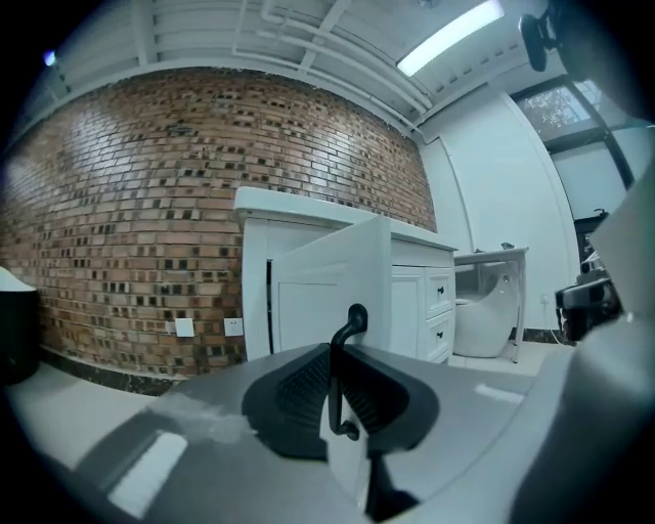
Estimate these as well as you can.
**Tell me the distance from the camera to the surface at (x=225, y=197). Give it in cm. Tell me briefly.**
About 67.2 centimetres.

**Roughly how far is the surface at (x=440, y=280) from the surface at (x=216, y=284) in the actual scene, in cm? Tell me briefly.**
Estimated: 105.6 centimetres.

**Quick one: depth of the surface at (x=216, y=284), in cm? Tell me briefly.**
62.5 centimetres.

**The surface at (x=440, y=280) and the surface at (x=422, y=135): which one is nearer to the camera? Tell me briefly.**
It looks like the surface at (x=440, y=280) is nearer.

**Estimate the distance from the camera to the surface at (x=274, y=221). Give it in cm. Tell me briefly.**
The camera is 33.0 centimetres from the surface at (x=274, y=221).

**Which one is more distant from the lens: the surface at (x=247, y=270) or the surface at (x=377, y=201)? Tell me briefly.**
The surface at (x=377, y=201).

